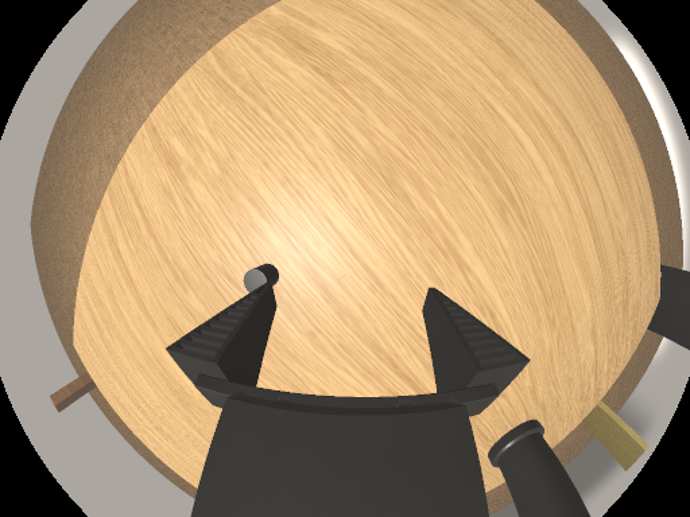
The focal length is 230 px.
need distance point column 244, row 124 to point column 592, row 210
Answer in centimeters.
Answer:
35.7 cm
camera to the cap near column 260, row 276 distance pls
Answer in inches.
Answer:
5.6 in
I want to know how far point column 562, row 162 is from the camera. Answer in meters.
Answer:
0.134 m
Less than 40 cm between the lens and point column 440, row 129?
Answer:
yes
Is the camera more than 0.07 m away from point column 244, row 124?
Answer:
yes
